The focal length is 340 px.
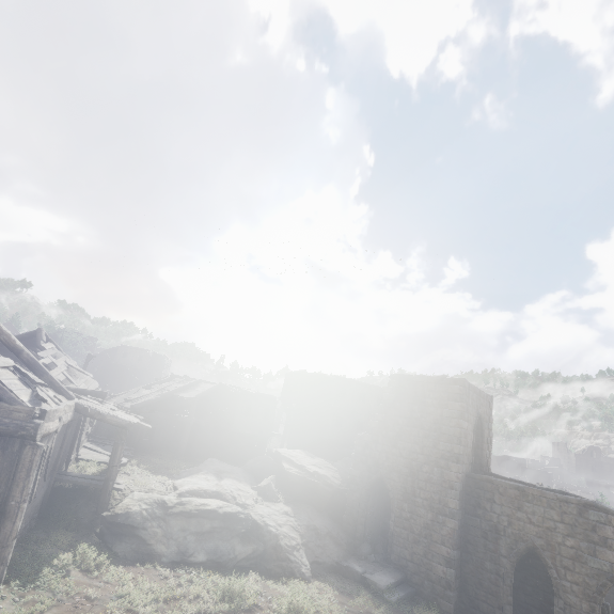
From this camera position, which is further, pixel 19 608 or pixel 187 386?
pixel 187 386

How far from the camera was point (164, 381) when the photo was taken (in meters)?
30.9

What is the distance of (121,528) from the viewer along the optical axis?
40.6 ft

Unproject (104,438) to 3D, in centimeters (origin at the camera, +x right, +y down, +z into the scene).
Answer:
(-1441, 945, 2356)

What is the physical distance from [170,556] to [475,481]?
1427 cm

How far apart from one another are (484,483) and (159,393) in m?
23.0

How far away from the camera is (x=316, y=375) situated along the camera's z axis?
1378 inches

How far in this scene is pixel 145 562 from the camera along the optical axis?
11.8 m

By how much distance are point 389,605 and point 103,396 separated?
1682 cm

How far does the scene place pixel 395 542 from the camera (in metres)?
17.2

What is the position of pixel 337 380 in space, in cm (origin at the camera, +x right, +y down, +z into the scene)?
(299, 741, 3339)

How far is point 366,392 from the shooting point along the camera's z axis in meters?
34.5

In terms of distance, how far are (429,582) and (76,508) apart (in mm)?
15925

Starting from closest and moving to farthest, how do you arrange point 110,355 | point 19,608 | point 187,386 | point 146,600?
point 19,608 → point 146,600 → point 187,386 → point 110,355

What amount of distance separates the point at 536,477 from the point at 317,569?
268ft

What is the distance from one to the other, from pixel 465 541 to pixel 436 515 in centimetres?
178

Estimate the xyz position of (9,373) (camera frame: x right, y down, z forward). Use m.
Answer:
(-9.45, 2.16, 10.49)

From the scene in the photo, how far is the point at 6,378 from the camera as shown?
391 inches

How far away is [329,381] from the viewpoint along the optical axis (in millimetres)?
33958

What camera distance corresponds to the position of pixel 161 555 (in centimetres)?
1224

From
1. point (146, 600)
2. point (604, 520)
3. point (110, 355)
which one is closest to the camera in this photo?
point (146, 600)

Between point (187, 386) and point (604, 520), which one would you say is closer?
point (604, 520)

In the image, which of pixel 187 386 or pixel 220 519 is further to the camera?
pixel 187 386
